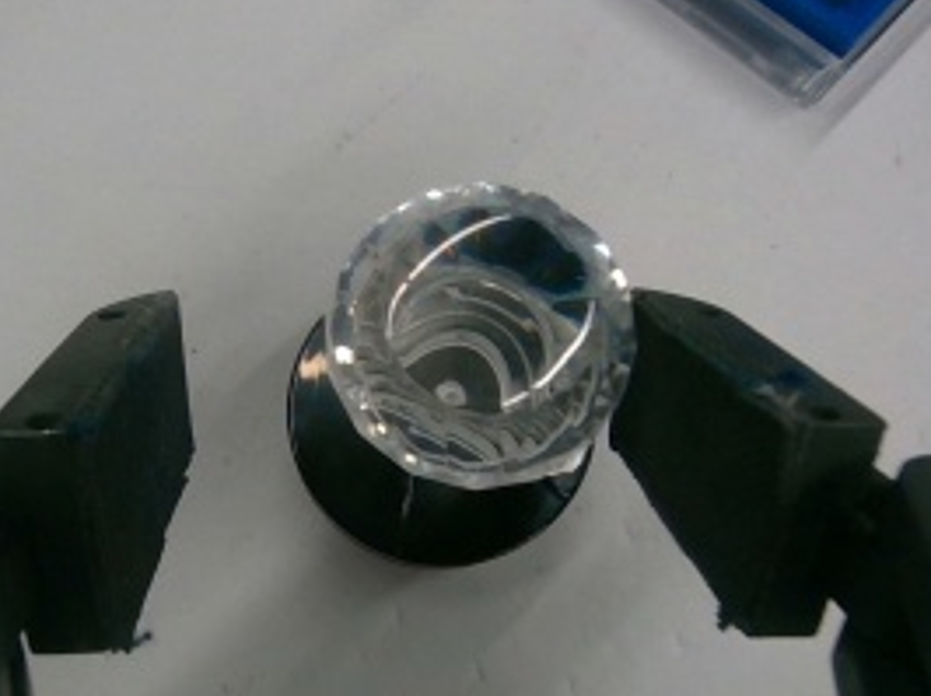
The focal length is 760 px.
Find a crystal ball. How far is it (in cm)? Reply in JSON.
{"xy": [481, 316], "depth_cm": 10.7}
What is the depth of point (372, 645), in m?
0.143
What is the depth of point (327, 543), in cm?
14.8
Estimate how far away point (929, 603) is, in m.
0.061
